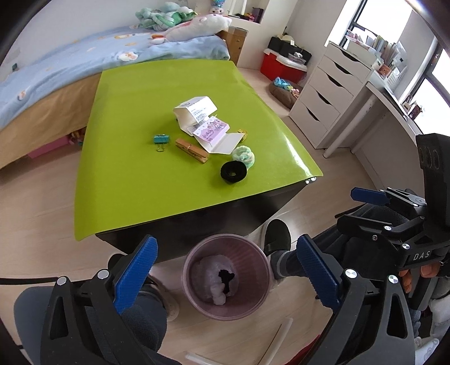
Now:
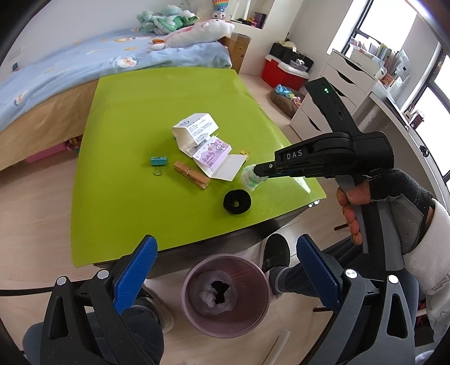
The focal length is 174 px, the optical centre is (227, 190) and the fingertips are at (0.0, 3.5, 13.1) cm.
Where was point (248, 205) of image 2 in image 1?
[244, 174]
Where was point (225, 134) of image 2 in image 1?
[224, 116]
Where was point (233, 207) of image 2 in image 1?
[230, 176]
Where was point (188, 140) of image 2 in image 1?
[189, 120]
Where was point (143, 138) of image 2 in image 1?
[146, 121]
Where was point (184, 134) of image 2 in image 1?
[185, 114]
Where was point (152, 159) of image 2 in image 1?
[155, 137]
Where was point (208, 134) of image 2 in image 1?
[207, 114]
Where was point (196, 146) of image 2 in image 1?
[196, 124]
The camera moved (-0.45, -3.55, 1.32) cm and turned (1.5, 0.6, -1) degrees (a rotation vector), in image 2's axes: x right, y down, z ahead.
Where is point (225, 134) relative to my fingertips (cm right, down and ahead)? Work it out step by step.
Match in image 1: (224, 116)
Lens distortion: too large to triangulate
Depth ≈ 33.8 cm
Right of the camera ≈ -0.3 cm
Down from the camera ≈ -11.3 cm
Offset = (right, down, depth) - fingertips = (-0.3, -11.3, 33.8) - (0.0, 3.5, 13.1) = (-0.3, -14.8, 20.7) cm
Between the fingers? no
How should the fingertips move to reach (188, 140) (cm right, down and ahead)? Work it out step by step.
Match in image 1: (189, 120)
Lens distortion: too large to triangulate
Depth ≈ 25.9 cm
Right of the camera ≈ -6.1 cm
Down from the camera ≈ -7.8 cm
Offset = (right, down, depth) - fingertips = (-6.1, -7.8, 25.9) - (0.0, 3.5, 13.1) = (-6.1, -11.3, 12.8) cm
Between the fingers? no
